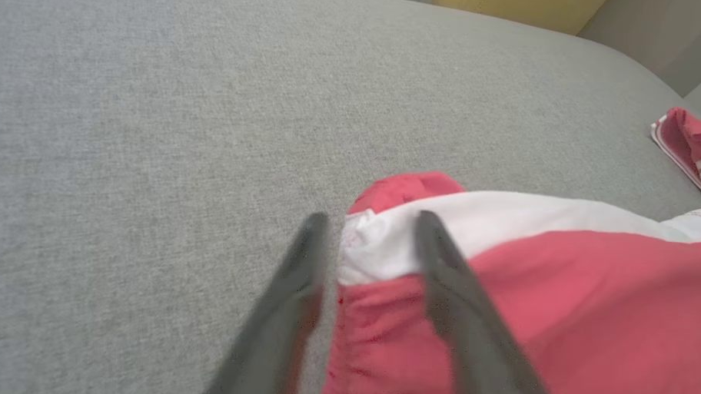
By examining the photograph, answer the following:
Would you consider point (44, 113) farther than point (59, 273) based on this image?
Yes

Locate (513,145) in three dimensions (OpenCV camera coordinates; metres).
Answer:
(0.111, -0.035, 0.249)

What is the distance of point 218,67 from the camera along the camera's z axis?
20.8cm

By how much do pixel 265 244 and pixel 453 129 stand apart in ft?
0.47

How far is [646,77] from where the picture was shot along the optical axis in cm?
50.2

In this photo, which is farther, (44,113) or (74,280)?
(44,113)

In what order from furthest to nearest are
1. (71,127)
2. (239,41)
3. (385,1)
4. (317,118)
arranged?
(385,1), (239,41), (317,118), (71,127)

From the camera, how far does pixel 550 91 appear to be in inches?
12.69

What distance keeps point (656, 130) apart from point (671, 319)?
275 mm

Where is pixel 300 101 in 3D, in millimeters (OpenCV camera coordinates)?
(-28, -53, 209)

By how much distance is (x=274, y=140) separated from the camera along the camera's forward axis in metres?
0.19

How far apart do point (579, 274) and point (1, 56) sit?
25.7 centimetres

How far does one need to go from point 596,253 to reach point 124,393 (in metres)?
0.16

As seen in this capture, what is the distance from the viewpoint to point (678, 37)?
59.2 cm

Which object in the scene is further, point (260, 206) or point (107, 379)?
point (260, 206)

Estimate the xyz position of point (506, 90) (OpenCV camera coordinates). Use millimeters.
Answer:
(126, -87, 295)

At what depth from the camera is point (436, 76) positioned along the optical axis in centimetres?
27.2

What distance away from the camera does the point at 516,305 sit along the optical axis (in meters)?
0.11

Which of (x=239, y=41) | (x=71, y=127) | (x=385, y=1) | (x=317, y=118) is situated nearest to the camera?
(x=71, y=127)

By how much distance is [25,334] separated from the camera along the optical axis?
0.12 m

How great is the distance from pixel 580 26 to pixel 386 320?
2.668 feet

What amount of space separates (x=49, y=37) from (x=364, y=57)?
0.18 m

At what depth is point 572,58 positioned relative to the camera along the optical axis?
413 millimetres
